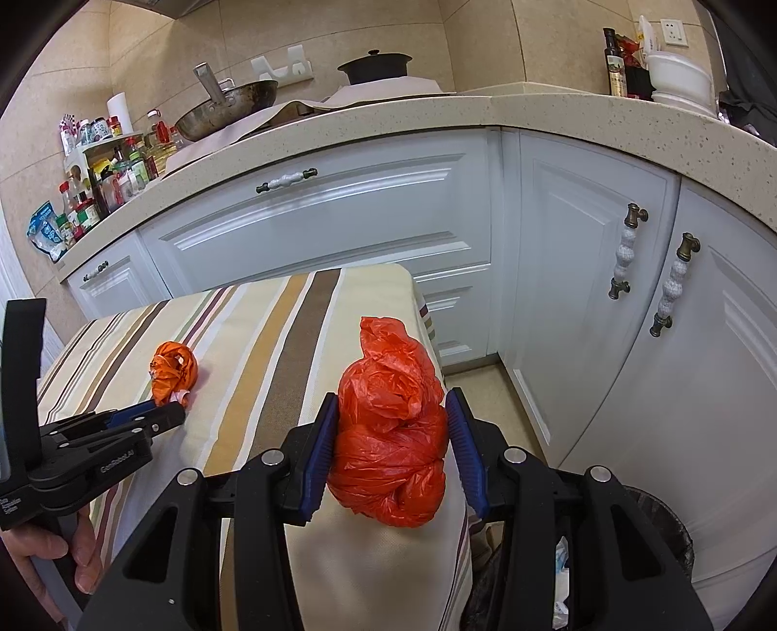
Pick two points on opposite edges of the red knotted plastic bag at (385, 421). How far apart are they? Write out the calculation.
Real span ≈ 4.1 cm
Endpoints: (339, 416), (447, 429)
Apparent span = √((447 - 339)² + (429 - 416)²) = 109 px
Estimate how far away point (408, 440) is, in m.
0.099
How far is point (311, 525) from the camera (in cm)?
11.9
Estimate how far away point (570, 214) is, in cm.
35.7
